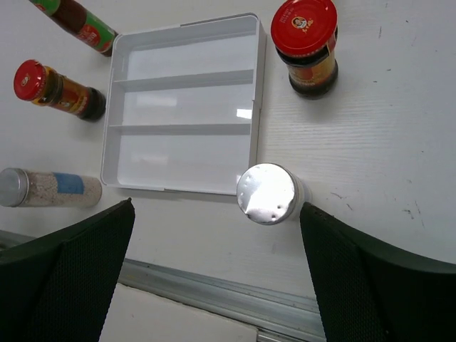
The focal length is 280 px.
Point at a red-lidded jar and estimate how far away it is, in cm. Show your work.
Location: (304, 24)
Edges: (277, 48), (334, 47)
Apparent size = √((334 - 277)² + (48 - 47)²) = 57 px
Real size ≈ 6.1 cm
Depth = focal length × real size / apparent size = 280 × 6.1 / 57 = 30.0 cm
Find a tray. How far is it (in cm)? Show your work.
Location: (186, 92)
Edges: (177, 189), (190, 23)
Apparent size = √((190 - 177)² + (189 - 23)²) = 167 px
Real size ≈ 26.8 cm
Depth = focal length × real size / apparent size = 280 × 26.8 / 167 = 44.9 cm
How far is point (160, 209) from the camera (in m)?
0.48
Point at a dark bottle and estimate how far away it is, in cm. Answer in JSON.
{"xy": [67, 13], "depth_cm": 45.0}
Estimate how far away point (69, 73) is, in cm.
59.7
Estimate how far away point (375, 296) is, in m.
0.07
